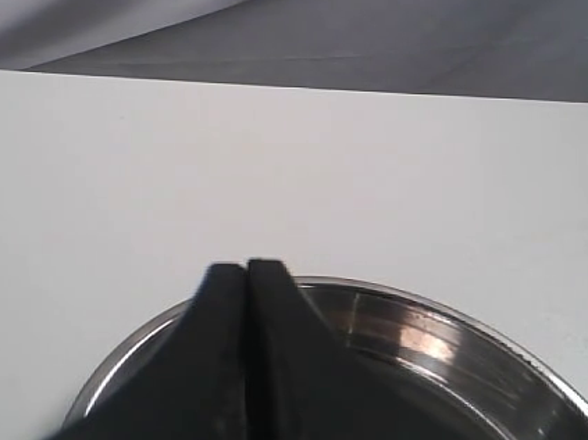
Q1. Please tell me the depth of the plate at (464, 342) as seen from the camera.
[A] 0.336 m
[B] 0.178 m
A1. [A]

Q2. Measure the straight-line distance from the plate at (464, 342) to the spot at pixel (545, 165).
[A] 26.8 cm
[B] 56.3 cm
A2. [A]

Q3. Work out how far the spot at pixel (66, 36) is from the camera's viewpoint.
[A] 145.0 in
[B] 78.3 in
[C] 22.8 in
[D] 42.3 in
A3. [D]

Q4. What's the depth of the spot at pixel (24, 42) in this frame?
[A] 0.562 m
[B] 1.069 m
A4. [B]

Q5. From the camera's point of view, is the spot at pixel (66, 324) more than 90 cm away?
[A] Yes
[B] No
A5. [B]

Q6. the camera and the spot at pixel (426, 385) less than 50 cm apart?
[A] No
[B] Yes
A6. [B]

